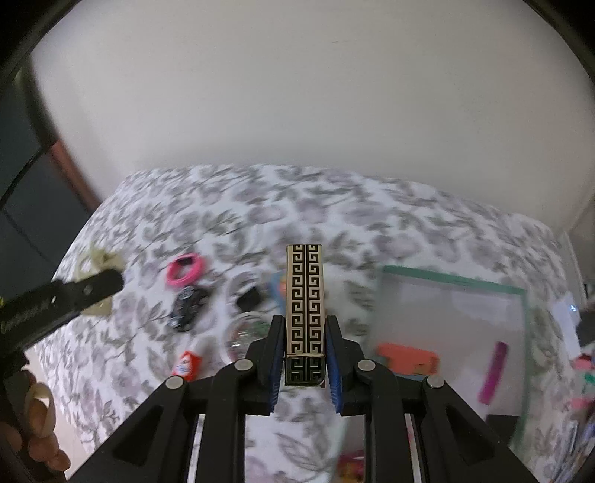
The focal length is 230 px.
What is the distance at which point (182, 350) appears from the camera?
25.7cm

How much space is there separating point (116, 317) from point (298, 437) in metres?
0.344

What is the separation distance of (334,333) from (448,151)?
40.2 centimetres

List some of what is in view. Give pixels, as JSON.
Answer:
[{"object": "magenta comb", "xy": [493, 371]}]

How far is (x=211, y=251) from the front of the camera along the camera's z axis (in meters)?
0.344

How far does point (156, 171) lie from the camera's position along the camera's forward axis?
566 millimetres

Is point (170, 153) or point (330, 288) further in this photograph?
point (170, 153)

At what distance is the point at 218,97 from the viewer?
1.223ft

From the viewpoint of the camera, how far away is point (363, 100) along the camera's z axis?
309 millimetres

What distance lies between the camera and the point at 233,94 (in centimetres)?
36.2

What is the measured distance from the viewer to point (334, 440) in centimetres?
18.3

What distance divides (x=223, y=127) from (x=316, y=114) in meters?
0.219

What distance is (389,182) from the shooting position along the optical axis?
1.252ft

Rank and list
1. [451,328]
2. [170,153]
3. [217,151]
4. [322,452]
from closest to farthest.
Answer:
[322,452] → [451,328] → [217,151] → [170,153]

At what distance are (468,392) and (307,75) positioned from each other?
0.523 m

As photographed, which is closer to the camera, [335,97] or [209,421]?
[209,421]

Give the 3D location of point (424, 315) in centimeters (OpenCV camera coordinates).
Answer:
(14.8, 6.5, 24.3)

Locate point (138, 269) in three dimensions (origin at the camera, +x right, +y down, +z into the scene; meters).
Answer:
(-0.301, 0.014, 0.346)
